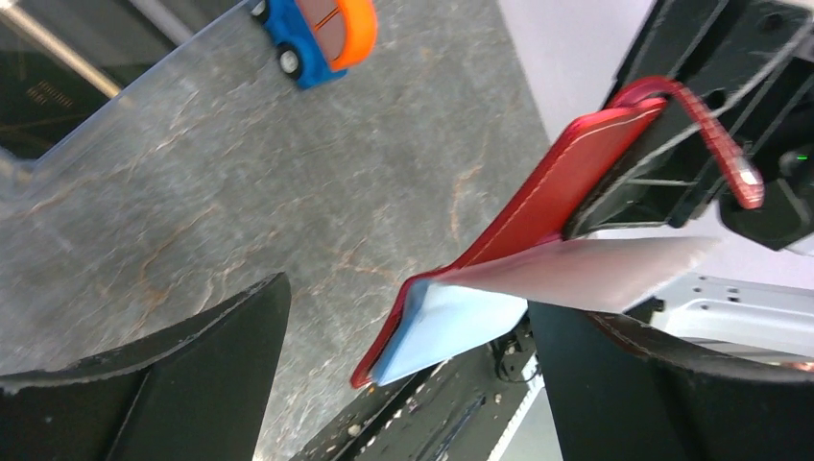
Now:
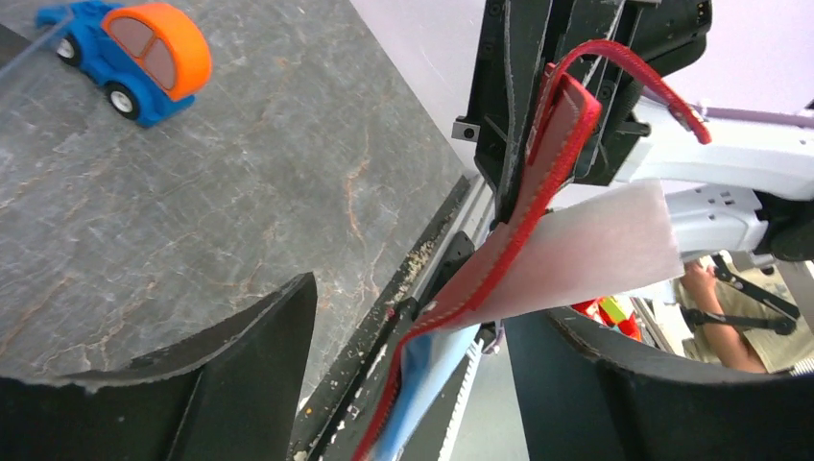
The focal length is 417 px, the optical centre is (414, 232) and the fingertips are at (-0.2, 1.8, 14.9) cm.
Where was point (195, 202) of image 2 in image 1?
[323, 167]
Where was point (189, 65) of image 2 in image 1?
[357, 41]
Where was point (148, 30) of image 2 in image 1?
[332, 2]
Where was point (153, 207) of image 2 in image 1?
[289, 163]
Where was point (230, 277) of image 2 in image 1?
[337, 244]
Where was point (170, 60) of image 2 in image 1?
[342, 33]
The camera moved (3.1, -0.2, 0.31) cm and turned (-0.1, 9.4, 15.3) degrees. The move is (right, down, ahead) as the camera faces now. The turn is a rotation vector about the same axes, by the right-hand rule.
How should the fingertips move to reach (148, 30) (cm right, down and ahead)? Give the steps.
Match in image 1: (332, 2)
Lens distortion: small
Without the rotation = (332, 2) rotated by (0.1, -9.4, -15.3) degrees = (196, 28)
Shift in x = 196 - 148 = 48 px
Pixels from centre = 196 - 414 = -218 px
Depth = (focal length · move right - pixels from centre · move ahead) / shift = (417 · 3.1 - (-218) · 0.31) / 48 = (1292.7 - (-67.58)) / 48 = 1360.28 / 48 = 28.3 cm
Right of the camera ≈ -18.3 cm
Down from the camera ≈ -13.9 cm
Offset = (right, down, depth) - fingertips = (-18.3, -13.9, 28.3) - (-0.2, 1.8, 14.9) = (-18.1, -15.7, 13.4) cm
Between the fingers? no
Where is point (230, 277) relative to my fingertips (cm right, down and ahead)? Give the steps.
Match in image 1: (337, 244)
Lens distortion: small
Without the rotation = (337, 244) rotated by (0.1, -9.4, -15.3) degrees = (270, 274)
Shift in x = 270 - 230 = 40 px
Pixels from centre = 270 - 414 = -144 px
Depth = (focal length · move right - pixels from centre · move ahead) / shift = (417 · 3.1 - (-144) · 0.31) / 40 = (1292.7 - (-44.64)) / 40 = 1337.34 / 40 = 33.4 cm
Right of the camera = (x - centre x) · depth / focal length = (230 - 414) · 33.4 / 417 = -14.7 cm
Down from the camera = (y - centre y) · depth / focal length = (277 - 232) · 33.4 / 417 = 3.6 cm
Offset = (right, down, depth) - fingertips = (-14.7, 3.6, 33.4) - (-0.2, 1.8, 14.9) = (-14.5, 1.8, 18.5) cm
Between the fingers? no
